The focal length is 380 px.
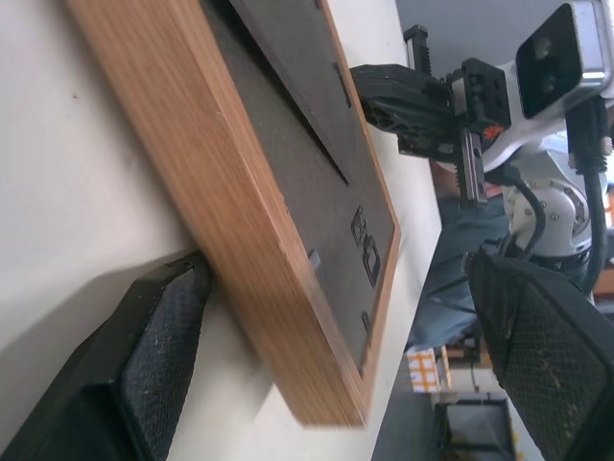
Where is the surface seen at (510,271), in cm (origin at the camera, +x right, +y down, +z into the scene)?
(4.3, 0.8, 7.9)

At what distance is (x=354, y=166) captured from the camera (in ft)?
0.514

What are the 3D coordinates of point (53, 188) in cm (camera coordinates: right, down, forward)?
(-4.8, -0.8, 7.1)

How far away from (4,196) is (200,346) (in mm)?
54

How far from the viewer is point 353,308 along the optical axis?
0.385 feet

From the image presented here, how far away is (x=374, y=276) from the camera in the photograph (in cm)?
15.3

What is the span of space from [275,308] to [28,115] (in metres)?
0.062

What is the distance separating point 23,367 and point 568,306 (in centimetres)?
9.5

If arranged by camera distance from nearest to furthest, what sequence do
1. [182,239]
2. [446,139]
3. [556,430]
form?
[556,430] → [182,239] → [446,139]

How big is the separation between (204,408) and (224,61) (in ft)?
0.269

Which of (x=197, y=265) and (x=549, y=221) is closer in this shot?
(x=197, y=265)

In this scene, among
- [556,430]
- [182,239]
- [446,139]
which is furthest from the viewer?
[446,139]

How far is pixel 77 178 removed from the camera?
75 mm

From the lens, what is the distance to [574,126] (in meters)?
0.184

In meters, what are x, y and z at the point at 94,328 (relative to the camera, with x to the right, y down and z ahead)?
(-0.043, 0.020, 0.076)

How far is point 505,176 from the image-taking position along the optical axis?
22.9 cm

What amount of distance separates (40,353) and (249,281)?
4.2 centimetres

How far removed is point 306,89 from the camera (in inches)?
4.59

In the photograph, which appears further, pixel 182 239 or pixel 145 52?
pixel 182 239

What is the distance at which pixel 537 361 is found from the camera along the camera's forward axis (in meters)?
0.070

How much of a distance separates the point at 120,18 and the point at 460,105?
0.590 feet

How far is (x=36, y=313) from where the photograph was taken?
0.067m
